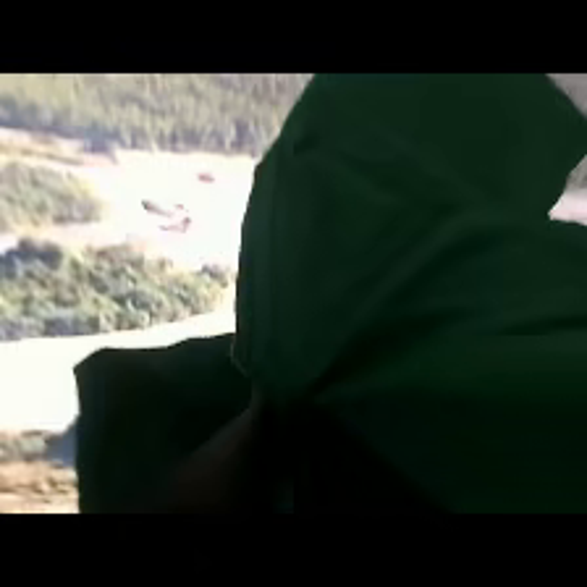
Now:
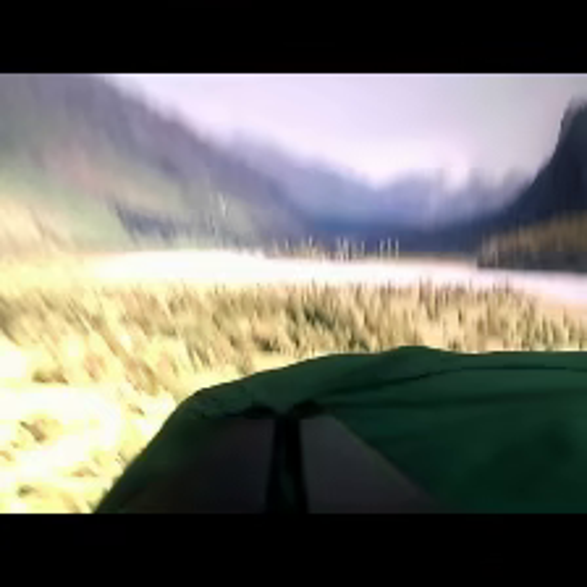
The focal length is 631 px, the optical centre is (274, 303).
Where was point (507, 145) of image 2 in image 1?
out of view
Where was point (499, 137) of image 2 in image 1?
out of view
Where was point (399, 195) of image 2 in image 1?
out of view
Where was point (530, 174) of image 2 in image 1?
out of view
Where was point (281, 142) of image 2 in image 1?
out of view
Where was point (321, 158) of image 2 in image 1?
out of view
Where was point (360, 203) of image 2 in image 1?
out of view
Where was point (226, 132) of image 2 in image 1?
out of view
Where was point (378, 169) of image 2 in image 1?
out of view
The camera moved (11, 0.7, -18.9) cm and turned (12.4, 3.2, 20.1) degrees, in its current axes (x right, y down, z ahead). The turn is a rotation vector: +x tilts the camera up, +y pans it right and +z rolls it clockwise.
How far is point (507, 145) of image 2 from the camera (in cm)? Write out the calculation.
Same point in image 1: out of view, so can't triangulate
Estimated depth ≈ 76.0 cm
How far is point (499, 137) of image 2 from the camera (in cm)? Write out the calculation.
Same point in image 1: out of view, so can't triangulate
Estimated depth ≈ 75.8 cm
